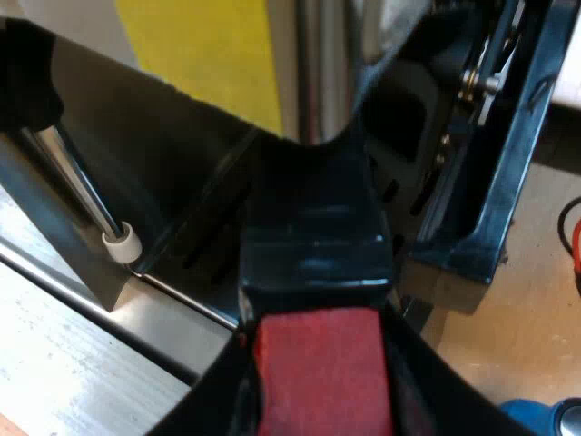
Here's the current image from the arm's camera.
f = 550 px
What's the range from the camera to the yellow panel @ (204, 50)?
75 millimetres.
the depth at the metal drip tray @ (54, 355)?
240 millimetres.
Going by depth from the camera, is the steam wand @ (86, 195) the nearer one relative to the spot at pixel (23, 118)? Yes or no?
No.
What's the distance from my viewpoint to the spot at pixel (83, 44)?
93 millimetres.
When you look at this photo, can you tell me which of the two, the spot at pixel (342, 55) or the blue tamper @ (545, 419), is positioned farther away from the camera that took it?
The blue tamper @ (545, 419).
